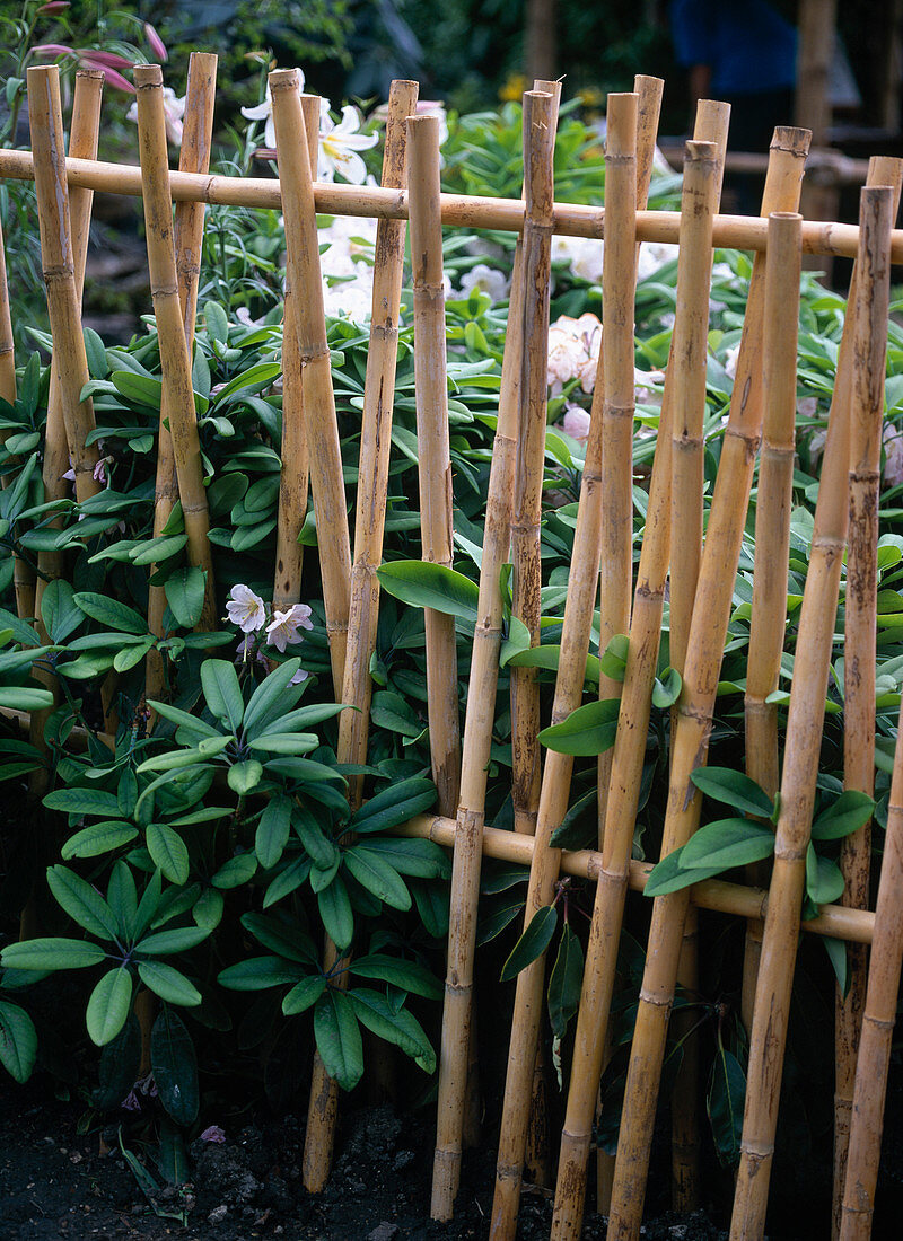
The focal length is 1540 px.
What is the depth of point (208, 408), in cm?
157.4
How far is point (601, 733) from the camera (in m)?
1.412
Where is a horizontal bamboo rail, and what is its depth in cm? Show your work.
Location: (638, 878)
Edges: (395, 829), (873, 930)
Apparent span = sqrt((873 - 395)**2 + (930 - 829)**2) = 489 px
Real span ~ 44.9 cm
Distance from the camera = focal length * real span / apparent span = 1540 * 44.9 / 489 = 141.4 cm
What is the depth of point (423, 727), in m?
1.544
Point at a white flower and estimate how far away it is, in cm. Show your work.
Location: (343, 147)
Edges: (342, 175), (347, 103)
Apparent span = sqrt((347 - 342)**2 + (175 - 103)**2) = 72 px
Real span ~ 8.8 cm
Distance from the camera = focal length * real span / apparent span = 1540 * 8.8 / 72 = 188.2 cm
